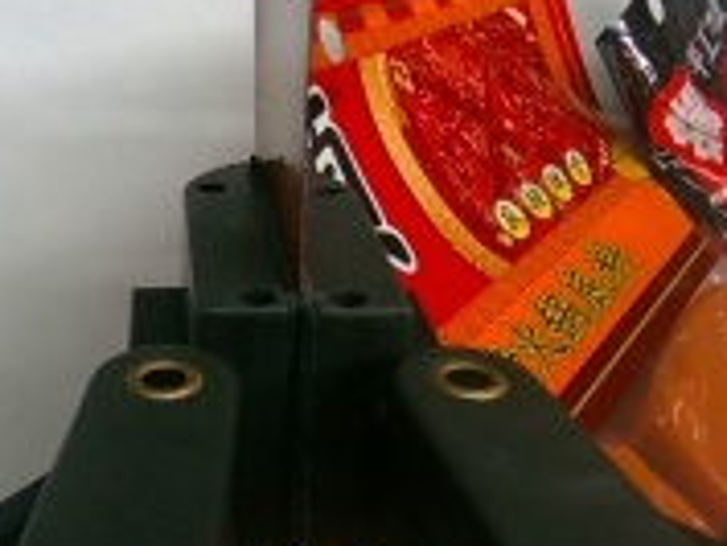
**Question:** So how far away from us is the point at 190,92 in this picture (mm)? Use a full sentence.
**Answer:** The estimated depth of the point at 190,92 from the camera is 189 millimetres.

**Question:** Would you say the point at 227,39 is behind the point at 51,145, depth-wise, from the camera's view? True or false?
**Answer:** true

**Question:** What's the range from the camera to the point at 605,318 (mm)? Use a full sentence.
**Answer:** The point at 605,318 lies at roughly 177 millimetres from the camera.

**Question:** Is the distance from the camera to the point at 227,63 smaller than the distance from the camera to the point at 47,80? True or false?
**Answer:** false

